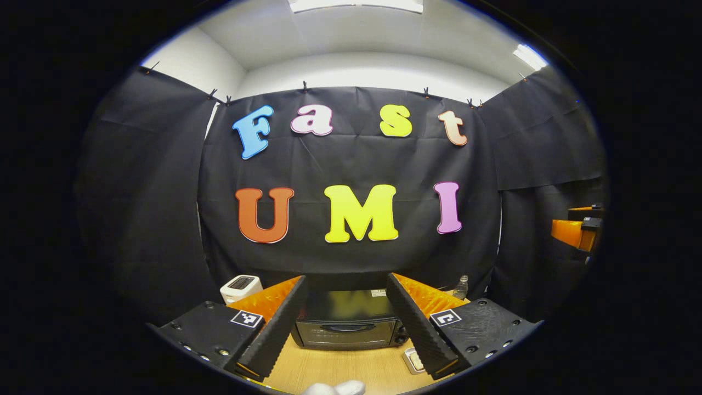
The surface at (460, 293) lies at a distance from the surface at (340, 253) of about 0.517 metres.
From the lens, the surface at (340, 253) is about 0.712 metres away.
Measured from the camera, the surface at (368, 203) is 0.739 metres away.
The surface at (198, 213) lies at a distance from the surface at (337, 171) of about 0.765 metres.
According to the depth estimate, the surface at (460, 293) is 0.430 metres from the camera.
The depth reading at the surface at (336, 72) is 0.850 metres.
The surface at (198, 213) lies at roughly 0.655 metres from the camera.
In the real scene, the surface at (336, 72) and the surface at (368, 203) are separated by 1.004 metres, point to point.
